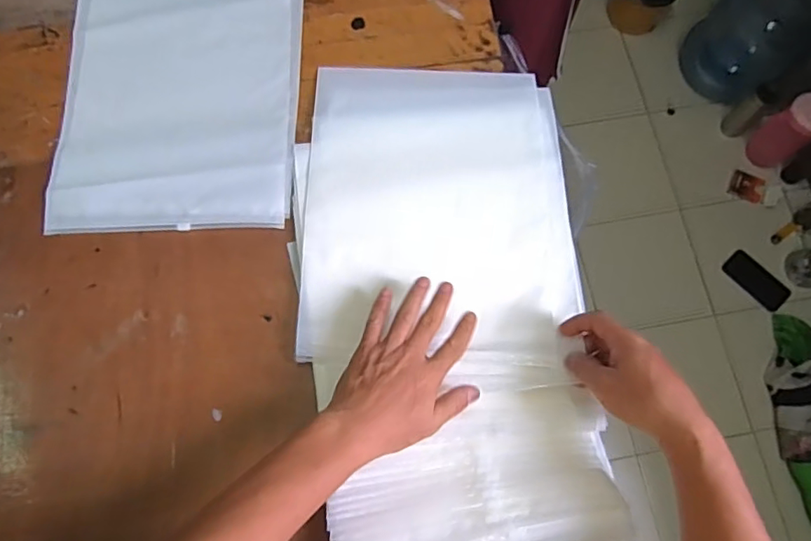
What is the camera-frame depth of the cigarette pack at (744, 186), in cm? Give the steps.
Edge pixels: (729, 180), (765, 195)
Real size across the line of sight ≈ 10.6 cm
Apparent size = √((765 - 729)² + (195 - 180)²) = 39 px
Focal length ≈ 540 px
Depth = focal length · real size / apparent size = 540 · 10.6 / 39 = 146.8 cm
